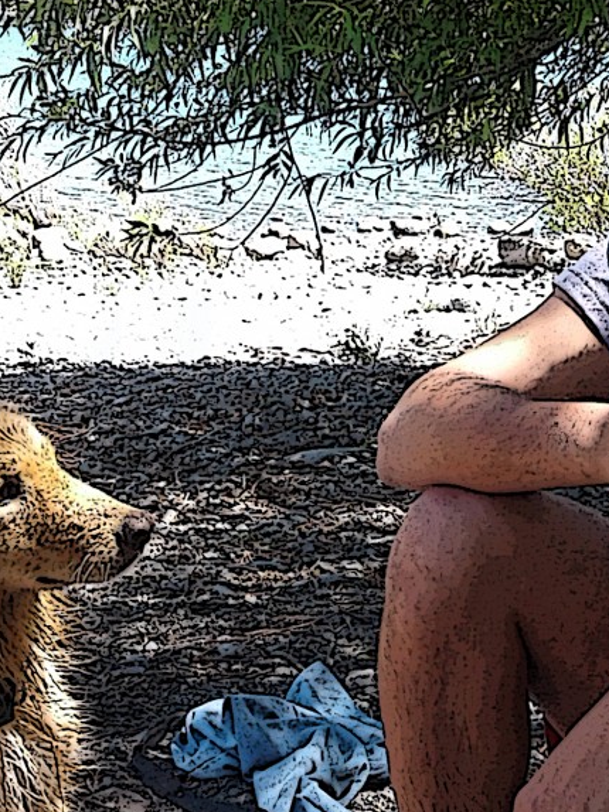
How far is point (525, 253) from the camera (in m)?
7.945
